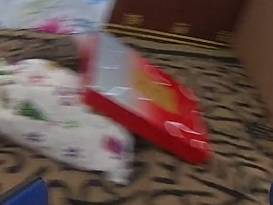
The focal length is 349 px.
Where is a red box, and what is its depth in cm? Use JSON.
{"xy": [148, 99], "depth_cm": 31.1}
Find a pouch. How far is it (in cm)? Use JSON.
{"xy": [59, 118], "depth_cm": 26.0}
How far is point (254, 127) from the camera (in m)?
0.400
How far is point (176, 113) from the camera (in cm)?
33.1
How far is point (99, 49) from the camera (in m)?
0.311
